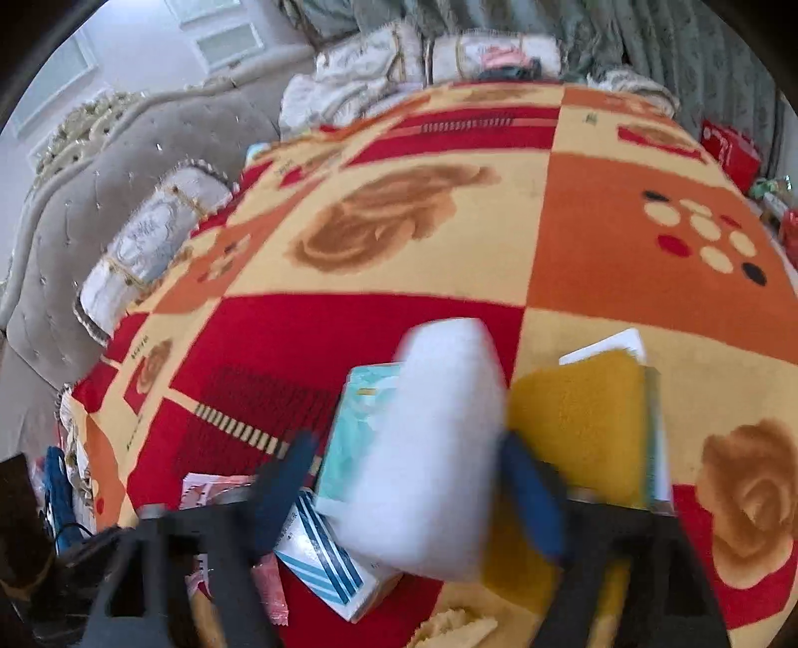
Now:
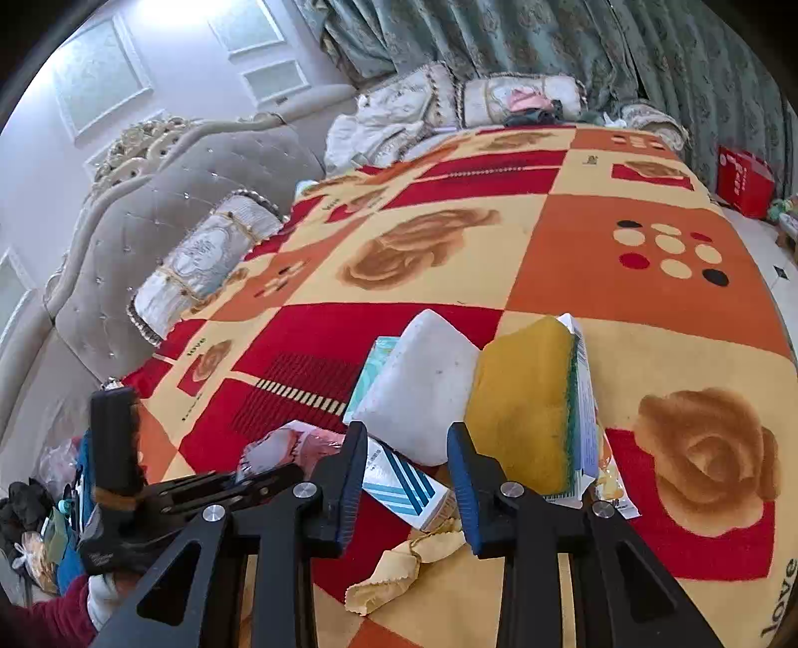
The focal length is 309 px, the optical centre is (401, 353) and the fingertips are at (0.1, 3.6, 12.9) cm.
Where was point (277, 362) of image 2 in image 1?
[216, 378]
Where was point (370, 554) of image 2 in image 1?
out of view
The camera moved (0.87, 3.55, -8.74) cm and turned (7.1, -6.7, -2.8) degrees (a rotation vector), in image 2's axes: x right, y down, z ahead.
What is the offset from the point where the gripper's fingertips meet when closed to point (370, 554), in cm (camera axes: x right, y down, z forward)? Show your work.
Match in image 1: out of view, so can't triangulate
Depth by eye ≈ 16.6 cm
Right of the camera ≈ -2.0 cm
Down from the camera ≈ 12.7 cm
Offset = (right, down, depth) - fingertips = (-2.0, 12.7, 16.6) - (0.1, 3.6, 12.9) = (-2.1, 9.1, 3.7) cm
Is that point where the fingertips would close? no
